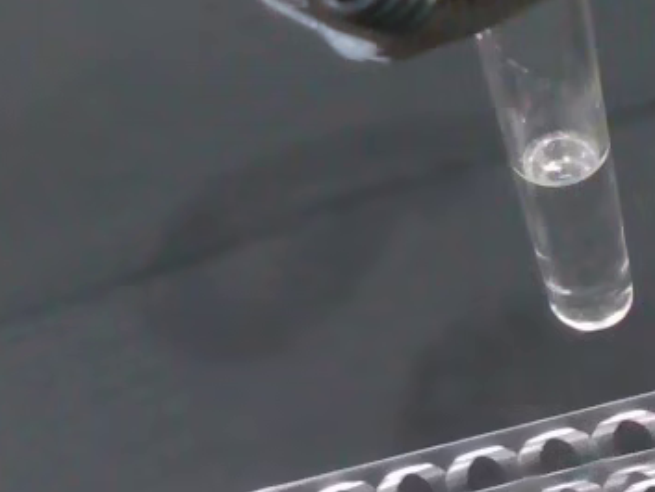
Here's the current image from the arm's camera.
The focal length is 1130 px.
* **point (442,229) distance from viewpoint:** 52.3 centimetres.
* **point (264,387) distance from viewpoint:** 49.1 centimetres.
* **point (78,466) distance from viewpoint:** 49.0 centimetres.
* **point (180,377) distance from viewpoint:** 50.7 centimetres.
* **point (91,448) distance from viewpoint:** 49.4 centimetres.
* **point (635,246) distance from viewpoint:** 48.8 centimetres.
